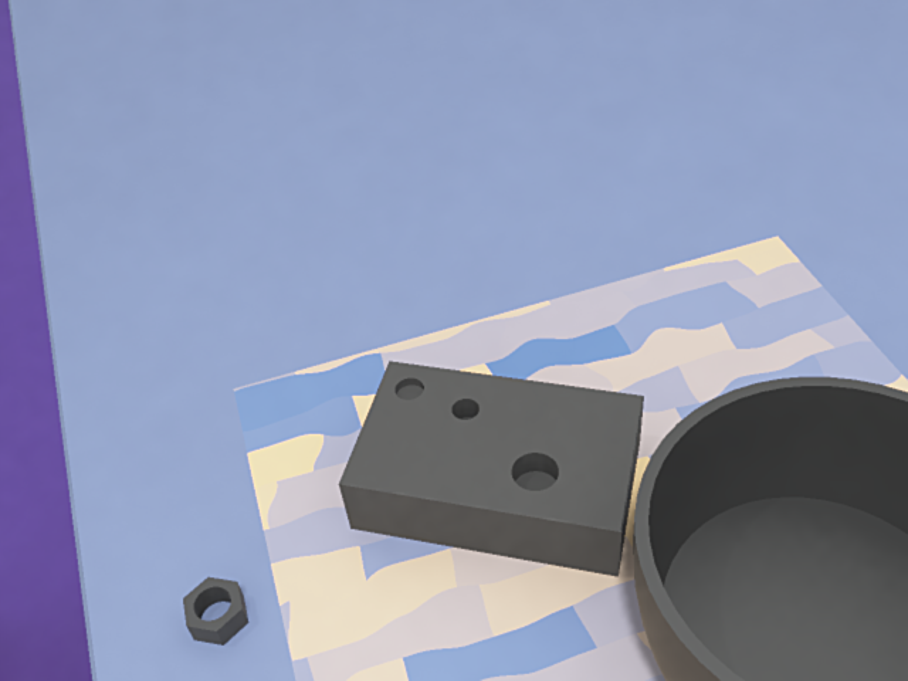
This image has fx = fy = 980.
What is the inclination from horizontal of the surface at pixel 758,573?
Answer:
Roughly 0 degrees
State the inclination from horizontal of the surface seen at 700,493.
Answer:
Roughly 78 degrees
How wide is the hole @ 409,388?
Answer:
Roughly 11 mm
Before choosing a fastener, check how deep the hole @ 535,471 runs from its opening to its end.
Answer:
Roughly 11 mm
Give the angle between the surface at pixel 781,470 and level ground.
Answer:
Roughly 76 degrees
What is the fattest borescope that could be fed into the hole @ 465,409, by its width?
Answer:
Roughly 10 mm
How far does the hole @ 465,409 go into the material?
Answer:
Roughly 11 mm
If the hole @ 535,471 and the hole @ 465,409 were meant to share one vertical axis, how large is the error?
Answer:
Roughly 39 mm
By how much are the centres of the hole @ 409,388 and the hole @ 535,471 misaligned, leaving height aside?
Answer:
Roughly 62 mm
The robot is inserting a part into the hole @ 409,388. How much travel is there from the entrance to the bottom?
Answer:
Roughly 4 mm
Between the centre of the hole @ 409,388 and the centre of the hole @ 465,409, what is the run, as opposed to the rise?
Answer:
Roughly 24 mm
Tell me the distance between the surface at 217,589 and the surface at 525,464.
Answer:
Roughly 117 mm
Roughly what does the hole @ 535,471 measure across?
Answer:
Roughly 17 mm
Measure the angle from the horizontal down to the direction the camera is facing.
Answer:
Roughly 45 degrees
